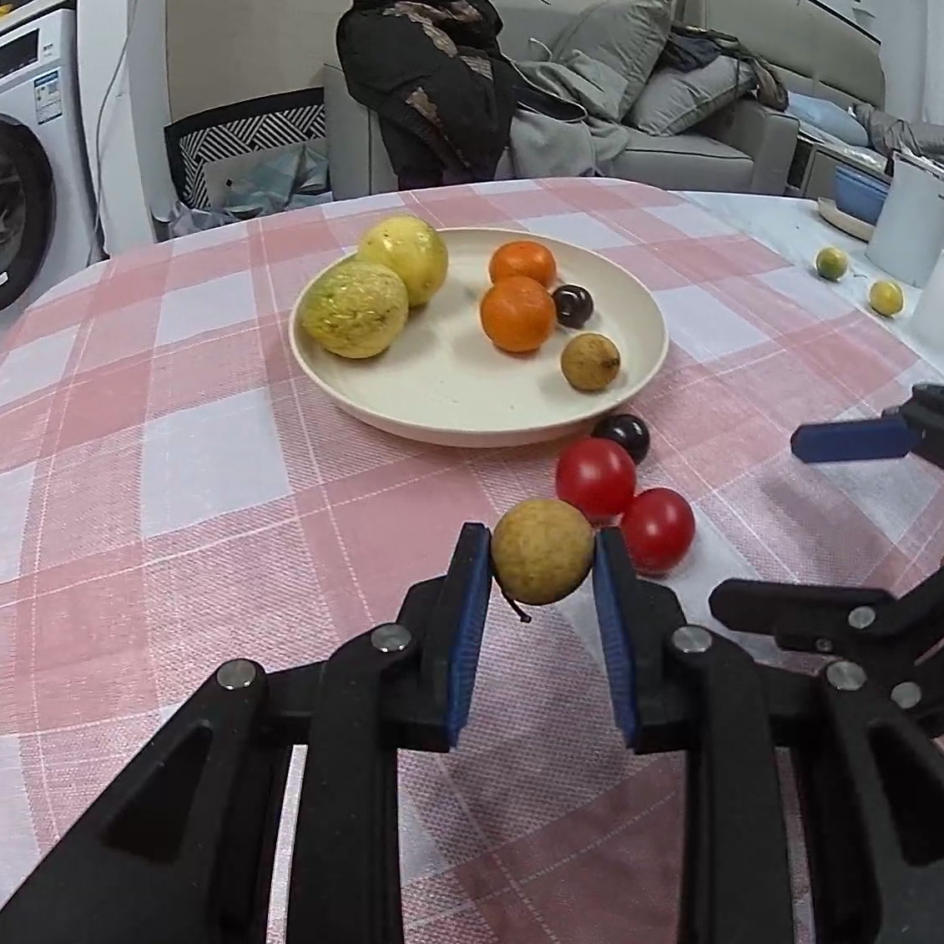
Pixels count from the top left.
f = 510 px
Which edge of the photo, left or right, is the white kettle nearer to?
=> right
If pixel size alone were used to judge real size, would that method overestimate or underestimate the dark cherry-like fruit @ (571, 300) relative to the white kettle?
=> overestimate
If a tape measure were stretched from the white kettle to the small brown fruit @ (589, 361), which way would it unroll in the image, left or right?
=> left
